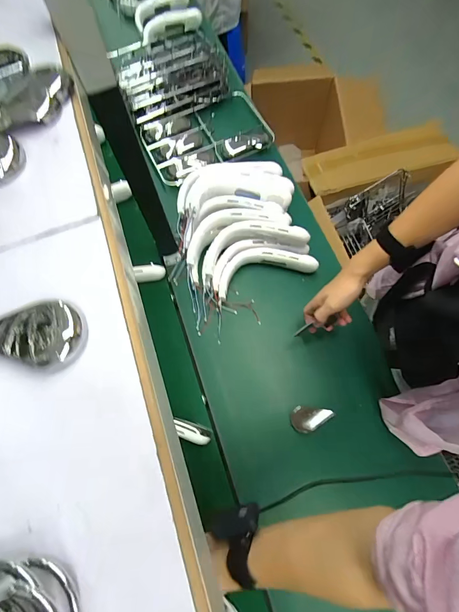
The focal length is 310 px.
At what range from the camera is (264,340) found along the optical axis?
67.7cm

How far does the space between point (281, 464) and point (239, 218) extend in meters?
0.502

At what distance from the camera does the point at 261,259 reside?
71.5 centimetres

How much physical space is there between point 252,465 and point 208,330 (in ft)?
0.922

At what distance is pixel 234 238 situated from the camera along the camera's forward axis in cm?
68.7

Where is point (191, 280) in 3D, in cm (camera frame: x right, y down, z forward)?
(-8.8, -5.5, 69.6)

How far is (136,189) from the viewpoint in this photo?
0.538 meters

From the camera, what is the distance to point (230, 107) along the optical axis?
0.948 meters

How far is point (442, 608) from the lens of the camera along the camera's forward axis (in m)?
0.204

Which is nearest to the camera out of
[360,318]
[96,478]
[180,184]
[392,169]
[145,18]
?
[96,478]

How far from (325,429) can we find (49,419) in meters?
0.524

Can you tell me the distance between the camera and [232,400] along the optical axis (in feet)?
2.058

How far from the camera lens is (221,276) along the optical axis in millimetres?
689

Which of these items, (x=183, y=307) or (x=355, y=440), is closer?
(x=355, y=440)

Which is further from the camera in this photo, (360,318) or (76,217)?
(360,318)

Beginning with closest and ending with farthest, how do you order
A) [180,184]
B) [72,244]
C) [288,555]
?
1. [72,244]
2. [288,555]
3. [180,184]

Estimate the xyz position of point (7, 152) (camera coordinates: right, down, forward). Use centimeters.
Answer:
(-19.5, -13.4, 27.2)

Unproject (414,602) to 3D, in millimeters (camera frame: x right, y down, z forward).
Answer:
(137, 220, 225)

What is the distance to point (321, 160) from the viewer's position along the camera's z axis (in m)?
1.318

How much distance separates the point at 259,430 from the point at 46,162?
21.35 inches

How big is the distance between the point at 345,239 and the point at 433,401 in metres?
0.928

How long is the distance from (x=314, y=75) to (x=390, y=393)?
1696 millimetres

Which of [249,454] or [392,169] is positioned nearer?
[249,454]
